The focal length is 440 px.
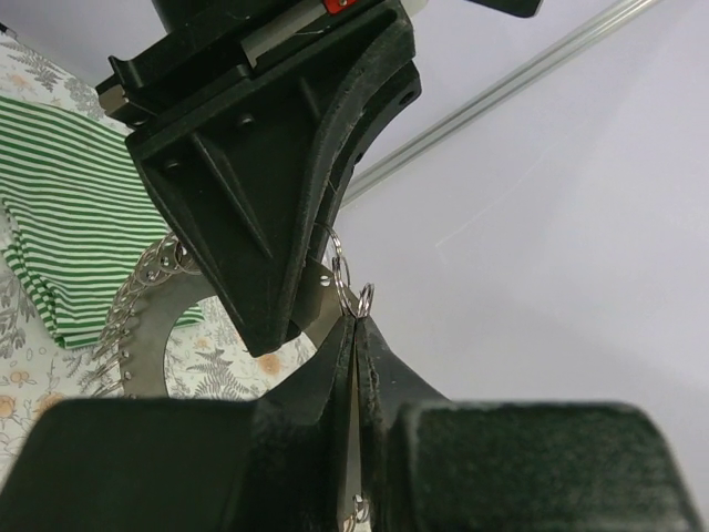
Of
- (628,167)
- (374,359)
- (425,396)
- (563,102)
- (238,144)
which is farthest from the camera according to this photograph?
(563,102)

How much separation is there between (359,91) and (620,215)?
69.9 cm

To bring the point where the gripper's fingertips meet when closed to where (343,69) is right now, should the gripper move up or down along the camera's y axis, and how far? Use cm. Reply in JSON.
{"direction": "up", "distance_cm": 8.4}

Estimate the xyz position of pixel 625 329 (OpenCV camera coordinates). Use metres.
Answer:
(0.398, 0.088, 0.640)

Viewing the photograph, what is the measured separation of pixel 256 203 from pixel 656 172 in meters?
0.750

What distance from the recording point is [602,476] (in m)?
0.031

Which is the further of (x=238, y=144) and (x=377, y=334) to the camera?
(x=238, y=144)

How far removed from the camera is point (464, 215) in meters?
0.849

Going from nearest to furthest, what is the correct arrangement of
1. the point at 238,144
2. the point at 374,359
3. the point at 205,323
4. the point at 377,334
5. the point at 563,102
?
the point at 374,359, the point at 377,334, the point at 238,144, the point at 205,323, the point at 563,102

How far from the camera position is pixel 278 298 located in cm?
15.2

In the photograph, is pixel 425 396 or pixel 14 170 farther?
pixel 14 170

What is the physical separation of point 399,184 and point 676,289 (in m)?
0.552

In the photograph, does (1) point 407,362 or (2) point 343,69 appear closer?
(2) point 343,69

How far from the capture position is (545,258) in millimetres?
736

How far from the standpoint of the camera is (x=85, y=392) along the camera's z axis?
0.398 m

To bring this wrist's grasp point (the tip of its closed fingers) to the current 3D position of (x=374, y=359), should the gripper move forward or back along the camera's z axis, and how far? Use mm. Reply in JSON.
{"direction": "back", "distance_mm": 48}

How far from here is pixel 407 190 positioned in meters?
0.950

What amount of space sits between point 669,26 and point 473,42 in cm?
33.2

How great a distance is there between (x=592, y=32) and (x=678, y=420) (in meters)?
0.683

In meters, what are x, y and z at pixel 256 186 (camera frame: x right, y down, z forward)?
(-0.035, -0.029, 0.149)

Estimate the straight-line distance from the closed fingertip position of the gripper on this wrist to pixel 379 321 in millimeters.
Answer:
742

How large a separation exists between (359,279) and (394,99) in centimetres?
79.0

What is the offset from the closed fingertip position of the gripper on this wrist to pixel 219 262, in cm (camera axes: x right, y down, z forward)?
(-4.9, -2.2, 0.5)

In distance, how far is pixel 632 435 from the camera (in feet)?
0.106

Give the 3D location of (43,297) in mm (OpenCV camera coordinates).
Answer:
(-295, 25, 402)

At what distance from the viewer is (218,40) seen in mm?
131

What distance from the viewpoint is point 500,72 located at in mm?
852
